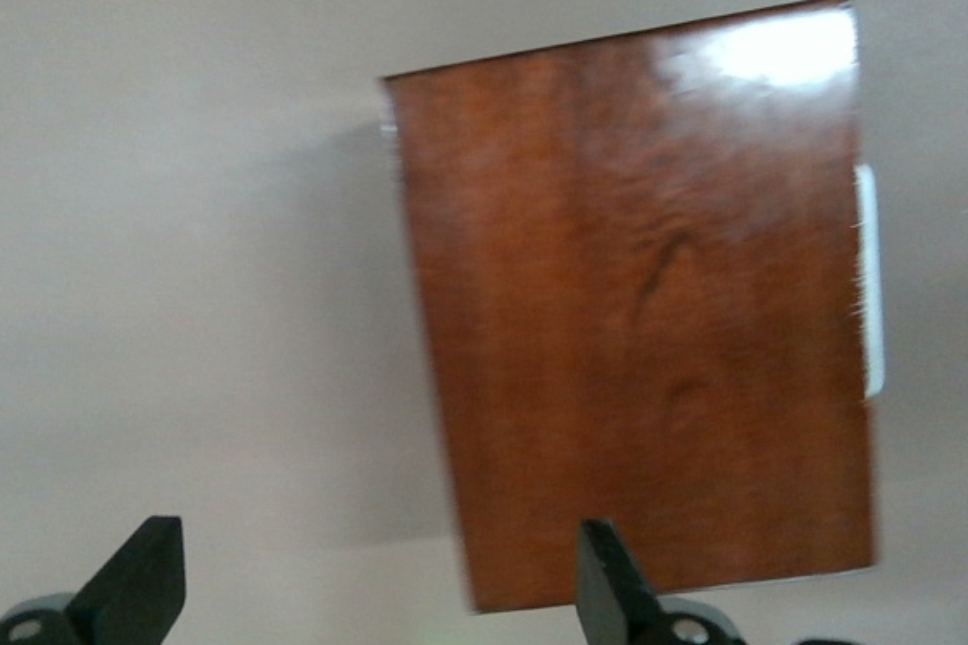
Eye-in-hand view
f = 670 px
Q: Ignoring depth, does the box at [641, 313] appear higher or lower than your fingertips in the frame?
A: higher
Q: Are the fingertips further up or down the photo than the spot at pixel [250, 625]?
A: up
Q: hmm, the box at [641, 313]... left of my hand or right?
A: right
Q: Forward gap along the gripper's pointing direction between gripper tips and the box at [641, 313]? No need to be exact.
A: ~9 in
